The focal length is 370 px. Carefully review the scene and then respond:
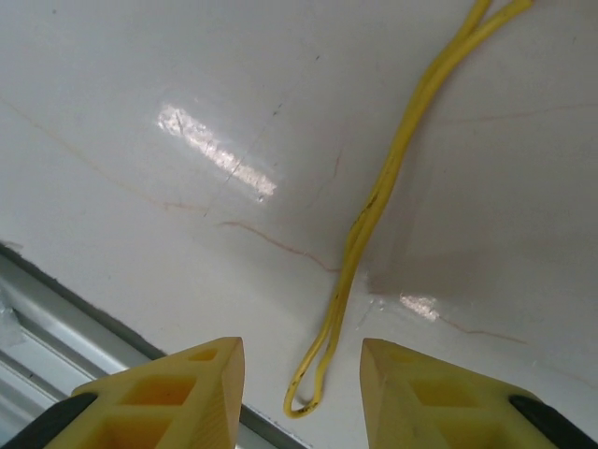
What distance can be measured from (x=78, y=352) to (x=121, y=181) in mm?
86

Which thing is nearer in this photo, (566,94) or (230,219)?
(566,94)

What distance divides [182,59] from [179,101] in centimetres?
1.1

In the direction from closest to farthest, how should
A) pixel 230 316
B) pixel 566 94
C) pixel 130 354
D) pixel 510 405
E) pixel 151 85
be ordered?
pixel 510 405 → pixel 566 94 → pixel 151 85 → pixel 230 316 → pixel 130 354

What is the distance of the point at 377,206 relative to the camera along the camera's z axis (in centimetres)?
10.0

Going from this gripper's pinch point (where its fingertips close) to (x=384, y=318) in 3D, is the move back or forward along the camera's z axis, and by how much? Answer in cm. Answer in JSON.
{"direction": "forward", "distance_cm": 1.8}

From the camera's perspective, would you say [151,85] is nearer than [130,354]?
Yes

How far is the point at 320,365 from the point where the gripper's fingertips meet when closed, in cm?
3.3

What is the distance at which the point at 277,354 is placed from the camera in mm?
127

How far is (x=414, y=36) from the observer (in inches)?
3.31

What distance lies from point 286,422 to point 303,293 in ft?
0.190

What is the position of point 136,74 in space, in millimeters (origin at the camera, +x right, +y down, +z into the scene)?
(-45, -42, 103)

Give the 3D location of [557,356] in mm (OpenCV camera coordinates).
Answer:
(74, 38, 104)

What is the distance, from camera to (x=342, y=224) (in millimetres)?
105

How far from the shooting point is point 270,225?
110 mm

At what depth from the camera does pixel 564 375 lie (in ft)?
0.346

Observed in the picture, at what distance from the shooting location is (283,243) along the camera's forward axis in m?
0.111

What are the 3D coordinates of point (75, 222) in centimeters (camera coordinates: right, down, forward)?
(-7.7, -0.1, 12.7)

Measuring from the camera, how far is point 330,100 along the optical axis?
9.3 cm

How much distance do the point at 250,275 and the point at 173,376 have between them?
0.050 metres

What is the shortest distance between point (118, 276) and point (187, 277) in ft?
0.092

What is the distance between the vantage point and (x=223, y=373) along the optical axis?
73 millimetres

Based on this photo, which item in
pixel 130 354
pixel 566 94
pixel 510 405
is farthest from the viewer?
pixel 130 354

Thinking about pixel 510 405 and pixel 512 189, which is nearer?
pixel 510 405

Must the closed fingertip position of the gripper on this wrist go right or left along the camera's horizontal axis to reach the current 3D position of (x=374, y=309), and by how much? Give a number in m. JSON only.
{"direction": "right", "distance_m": 0.022}

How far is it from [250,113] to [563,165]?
0.079 m

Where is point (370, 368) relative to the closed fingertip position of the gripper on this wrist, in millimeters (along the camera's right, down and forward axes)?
(15, -1, -11)
